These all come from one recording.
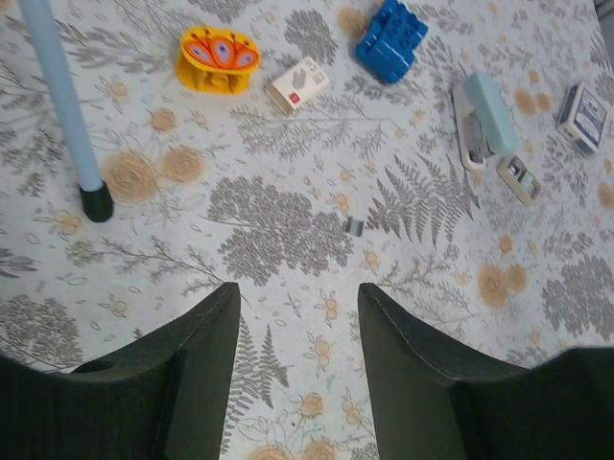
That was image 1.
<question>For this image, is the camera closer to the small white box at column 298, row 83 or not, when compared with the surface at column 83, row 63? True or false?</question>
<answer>False</answer>
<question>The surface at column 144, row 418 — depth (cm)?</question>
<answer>5.7cm</answer>
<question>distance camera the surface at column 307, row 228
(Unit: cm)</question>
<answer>35.6cm</answer>
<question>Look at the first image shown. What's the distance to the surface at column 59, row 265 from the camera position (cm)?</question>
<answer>27.0cm</answer>
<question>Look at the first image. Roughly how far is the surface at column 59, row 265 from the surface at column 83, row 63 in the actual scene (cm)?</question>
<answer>15.3cm</answer>
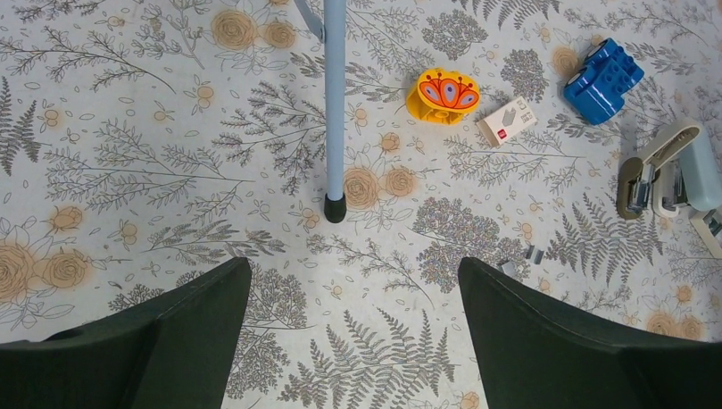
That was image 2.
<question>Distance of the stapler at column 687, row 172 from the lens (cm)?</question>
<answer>40.0cm</answer>
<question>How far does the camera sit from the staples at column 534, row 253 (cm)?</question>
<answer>38.7cm</answer>
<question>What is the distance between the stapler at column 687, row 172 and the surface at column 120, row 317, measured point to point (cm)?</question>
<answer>51.2cm</answer>
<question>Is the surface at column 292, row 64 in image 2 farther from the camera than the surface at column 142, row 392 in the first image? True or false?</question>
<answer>True</answer>
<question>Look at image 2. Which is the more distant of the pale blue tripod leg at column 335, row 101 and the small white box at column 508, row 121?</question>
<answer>The small white box</answer>
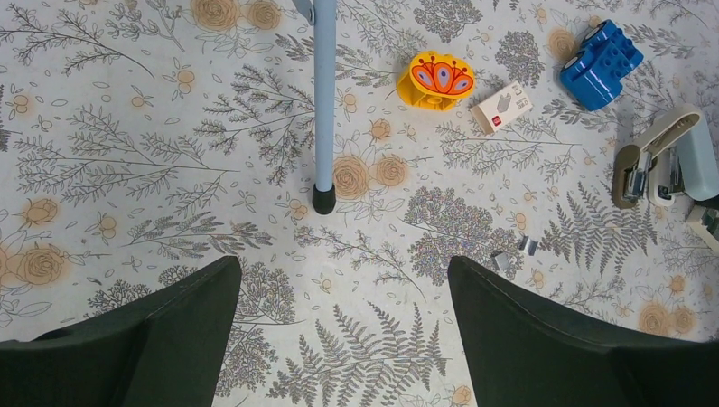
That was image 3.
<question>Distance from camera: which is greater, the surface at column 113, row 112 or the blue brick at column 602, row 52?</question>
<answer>The blue brick at column 602, row 52</answer>
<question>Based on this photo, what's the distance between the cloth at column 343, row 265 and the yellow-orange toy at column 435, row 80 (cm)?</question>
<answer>18.0cm</answer>
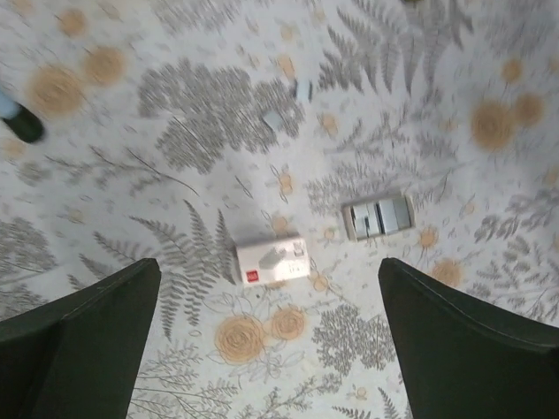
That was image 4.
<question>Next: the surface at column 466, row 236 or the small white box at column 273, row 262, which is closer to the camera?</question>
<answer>The small white box at column 273, row 262</answer>
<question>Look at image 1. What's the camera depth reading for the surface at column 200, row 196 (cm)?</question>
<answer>32.2cm</answer>
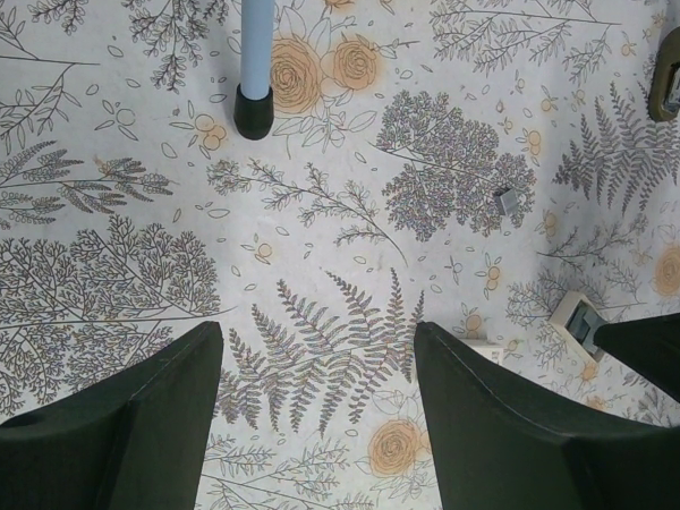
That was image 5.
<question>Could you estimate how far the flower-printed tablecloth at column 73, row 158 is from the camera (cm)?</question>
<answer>22.0cm</answer>
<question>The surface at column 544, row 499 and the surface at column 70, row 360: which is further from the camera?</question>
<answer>The surface at column 70, row 360</answer>
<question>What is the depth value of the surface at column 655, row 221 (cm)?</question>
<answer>40.5cm</answer>
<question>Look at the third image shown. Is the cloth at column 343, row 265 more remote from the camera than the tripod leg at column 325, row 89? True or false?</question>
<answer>True</answer>
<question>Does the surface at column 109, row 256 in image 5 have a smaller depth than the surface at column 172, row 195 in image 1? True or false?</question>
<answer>True</answer>
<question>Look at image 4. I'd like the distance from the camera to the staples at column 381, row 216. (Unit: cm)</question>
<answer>31.5cm</answer>
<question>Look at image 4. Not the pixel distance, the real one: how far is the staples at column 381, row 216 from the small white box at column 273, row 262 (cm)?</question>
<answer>9.8cm</answer>
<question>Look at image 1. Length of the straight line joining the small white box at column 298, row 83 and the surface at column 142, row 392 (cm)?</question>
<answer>34.7cm</answer>
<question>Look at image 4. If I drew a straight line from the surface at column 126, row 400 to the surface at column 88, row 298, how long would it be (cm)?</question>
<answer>4.0cm</answer>
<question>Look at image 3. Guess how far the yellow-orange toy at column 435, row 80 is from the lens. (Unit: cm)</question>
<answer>34.3cm</answer>
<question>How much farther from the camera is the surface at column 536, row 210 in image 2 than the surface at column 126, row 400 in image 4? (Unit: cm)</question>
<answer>28.1cm</answer>
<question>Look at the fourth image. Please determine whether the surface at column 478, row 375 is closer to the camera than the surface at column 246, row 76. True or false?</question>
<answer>True</answer>
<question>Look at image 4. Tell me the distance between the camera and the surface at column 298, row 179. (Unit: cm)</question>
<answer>31.6cm</answer>
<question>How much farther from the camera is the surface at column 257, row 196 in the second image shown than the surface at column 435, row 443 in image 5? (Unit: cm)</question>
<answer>20.7cm</answer>
